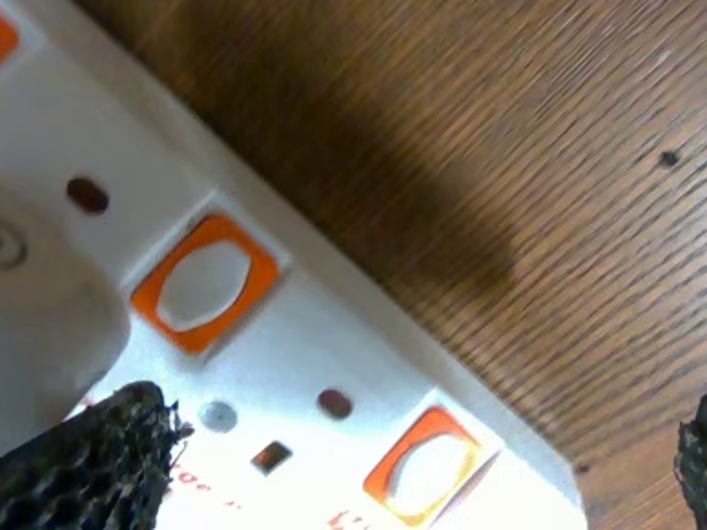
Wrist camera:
**Question:** which way to nudge the arm for the orange switch at (214,275), left or right
Answer in JSON.
**Answer:** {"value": "left"}

**Question:** Along the direction of approach, how far does the orange switch at (214,275) lie ahead of the tips? (Unit: centimetres) Answer in JSON.
**Answer:** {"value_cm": 1.5}

